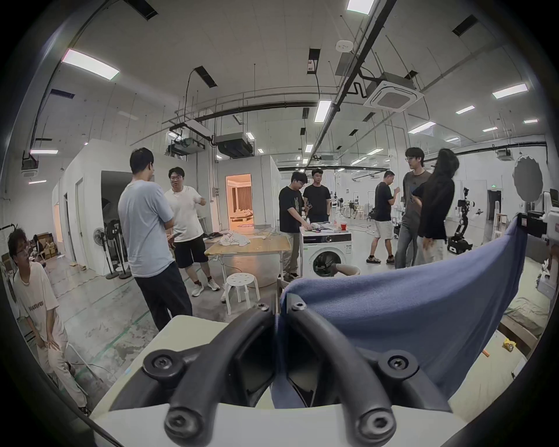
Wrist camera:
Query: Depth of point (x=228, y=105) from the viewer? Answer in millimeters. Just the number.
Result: 5086
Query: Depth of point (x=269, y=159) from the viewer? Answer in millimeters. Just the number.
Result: 6467
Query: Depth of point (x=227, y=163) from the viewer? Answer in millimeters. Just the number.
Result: 6562
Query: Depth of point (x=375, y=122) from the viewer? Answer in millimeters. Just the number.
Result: 6246
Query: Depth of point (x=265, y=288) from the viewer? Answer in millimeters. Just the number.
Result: 2351
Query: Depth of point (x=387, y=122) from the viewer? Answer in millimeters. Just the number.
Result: 5271
